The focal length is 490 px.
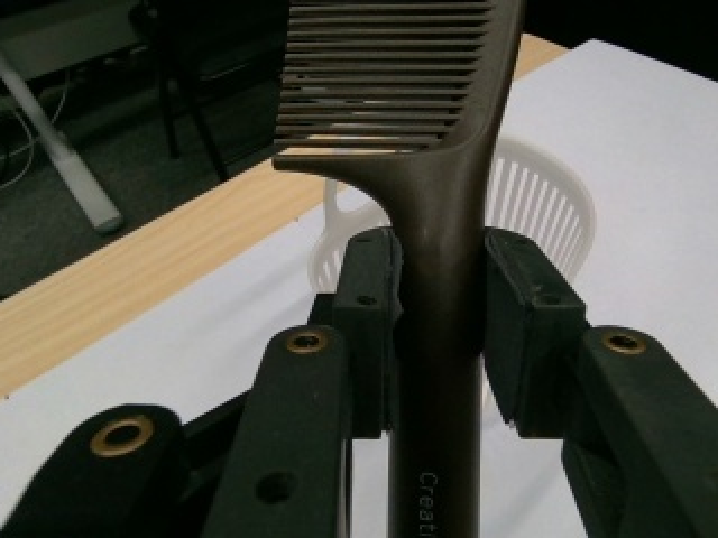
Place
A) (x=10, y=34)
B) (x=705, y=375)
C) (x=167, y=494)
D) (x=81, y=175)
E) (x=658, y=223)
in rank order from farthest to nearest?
(x=81, y=175) > (x=10, y=34) > (x=658, y=223) > (x=705, y=375) > (x=167, y=494)

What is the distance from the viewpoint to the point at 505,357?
3.36 inches

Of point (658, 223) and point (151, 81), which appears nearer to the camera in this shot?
point (658, 223)

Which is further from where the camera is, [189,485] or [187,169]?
[187,169]

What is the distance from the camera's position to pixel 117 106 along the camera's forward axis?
1.72 meters

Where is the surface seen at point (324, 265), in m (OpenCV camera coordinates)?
(-0.015, -0.001, 0.215)

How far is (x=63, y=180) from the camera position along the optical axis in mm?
1442

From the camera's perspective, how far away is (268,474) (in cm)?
5.2

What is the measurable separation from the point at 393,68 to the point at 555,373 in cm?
6.9

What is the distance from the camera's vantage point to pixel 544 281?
0.08 m

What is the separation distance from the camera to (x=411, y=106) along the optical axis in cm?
10.0

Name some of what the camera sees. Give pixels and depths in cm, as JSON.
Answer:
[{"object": "dark brown comb", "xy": [436, 211], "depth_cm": 9.7}, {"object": "white slotted basket", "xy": [535, 196], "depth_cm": 25.1}]

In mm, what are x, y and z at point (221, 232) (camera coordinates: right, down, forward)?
(-105, -29, 386)

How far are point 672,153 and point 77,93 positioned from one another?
1915mm

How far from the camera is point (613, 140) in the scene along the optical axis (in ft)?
1.29

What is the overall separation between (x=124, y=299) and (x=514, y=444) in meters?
0.27

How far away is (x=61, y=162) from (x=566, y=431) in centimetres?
166.2

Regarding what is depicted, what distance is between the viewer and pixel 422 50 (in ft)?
0.33
